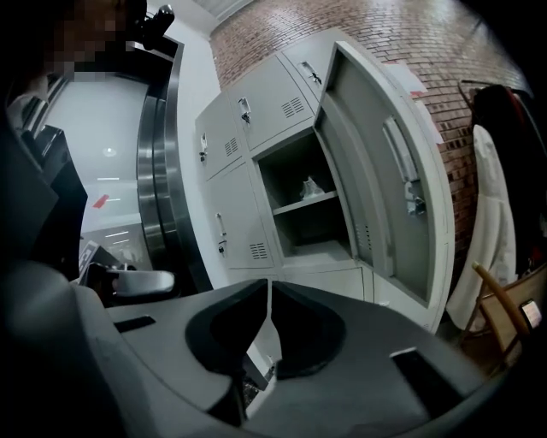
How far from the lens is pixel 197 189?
633mm

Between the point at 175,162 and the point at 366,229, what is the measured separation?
809 mm

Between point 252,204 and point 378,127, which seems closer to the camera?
point 378,127

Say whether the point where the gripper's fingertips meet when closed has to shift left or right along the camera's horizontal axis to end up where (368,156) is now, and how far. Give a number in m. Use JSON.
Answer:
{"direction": "right", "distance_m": 0.183}

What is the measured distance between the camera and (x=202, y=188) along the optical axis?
631mm

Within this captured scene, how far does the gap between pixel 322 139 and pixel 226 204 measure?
1.479ft

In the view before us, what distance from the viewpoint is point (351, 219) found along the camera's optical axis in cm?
33.7

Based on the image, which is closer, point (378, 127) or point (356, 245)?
point (378, 127)

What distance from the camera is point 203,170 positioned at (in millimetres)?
614

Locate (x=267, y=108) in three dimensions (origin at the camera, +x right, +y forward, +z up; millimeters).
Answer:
(-21, 405, 416)

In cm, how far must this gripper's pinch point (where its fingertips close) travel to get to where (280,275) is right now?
40.3

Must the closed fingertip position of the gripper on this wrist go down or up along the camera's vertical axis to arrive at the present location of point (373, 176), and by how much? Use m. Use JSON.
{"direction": "up", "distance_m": 0.128}

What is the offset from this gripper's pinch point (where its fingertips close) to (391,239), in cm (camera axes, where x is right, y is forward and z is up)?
(22.9, 8.2, 1.3)

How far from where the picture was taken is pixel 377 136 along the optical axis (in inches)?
5.86

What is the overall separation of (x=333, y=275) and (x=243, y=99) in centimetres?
78.5

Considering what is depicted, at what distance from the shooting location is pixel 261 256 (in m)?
0.502

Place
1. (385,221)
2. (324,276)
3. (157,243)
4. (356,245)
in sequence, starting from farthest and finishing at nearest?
1. (157,243)
2. (324,276)
3. (356,245)
4. (385,221)

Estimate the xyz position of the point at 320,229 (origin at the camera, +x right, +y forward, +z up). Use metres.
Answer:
(0.303, 0.780, -0.077)

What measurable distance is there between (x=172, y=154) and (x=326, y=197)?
729mm

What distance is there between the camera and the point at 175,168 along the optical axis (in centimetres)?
51.8

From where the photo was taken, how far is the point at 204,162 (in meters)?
0.604

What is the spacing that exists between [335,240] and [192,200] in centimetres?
73.9

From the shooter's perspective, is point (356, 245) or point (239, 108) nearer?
point (356, 245)

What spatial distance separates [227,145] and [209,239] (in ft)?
1.537

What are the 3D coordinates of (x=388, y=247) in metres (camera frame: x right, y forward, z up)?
(0.220, 0.193, -0.057)

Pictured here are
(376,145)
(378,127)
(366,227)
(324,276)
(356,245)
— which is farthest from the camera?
(324,276)

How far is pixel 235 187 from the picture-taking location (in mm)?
520
